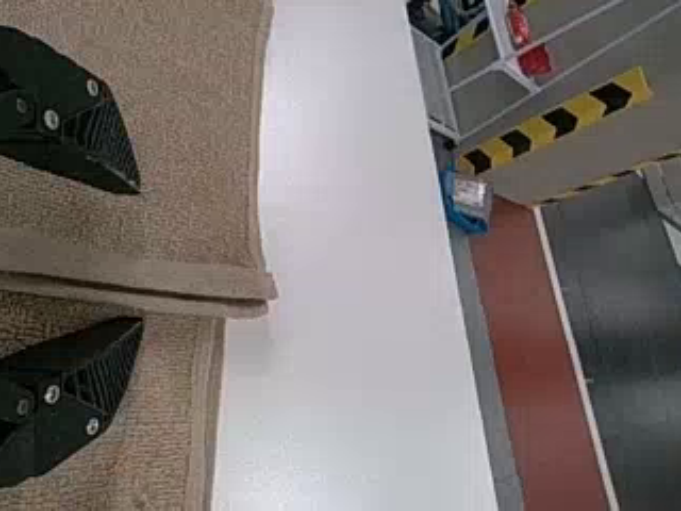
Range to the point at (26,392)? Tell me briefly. The distance from the camera to the point at (26,392) is 0.126 metres.
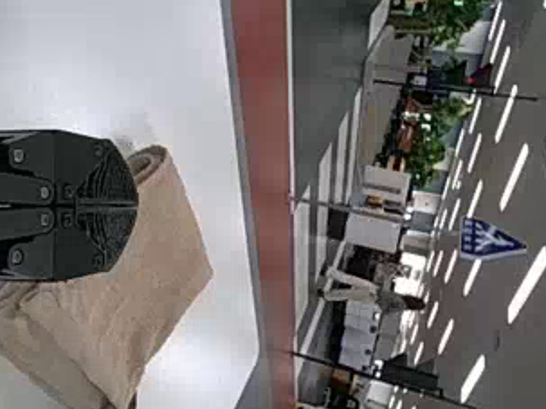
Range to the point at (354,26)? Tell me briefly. The distance from the camera to the point at (354,26) is 5.077 metres.
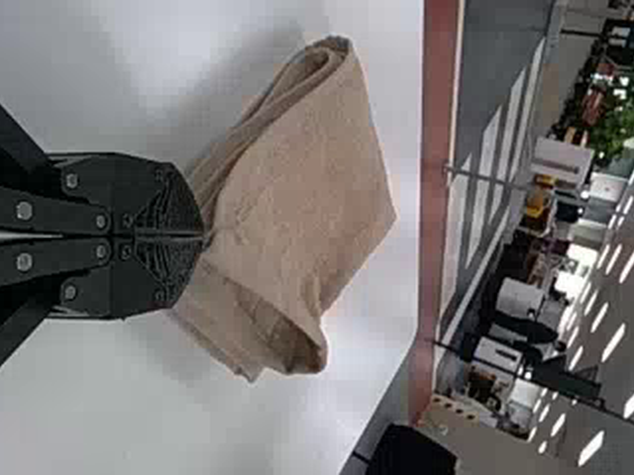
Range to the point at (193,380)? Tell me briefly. The distance from the camera to the point at (193,380) is 0.348 metres.
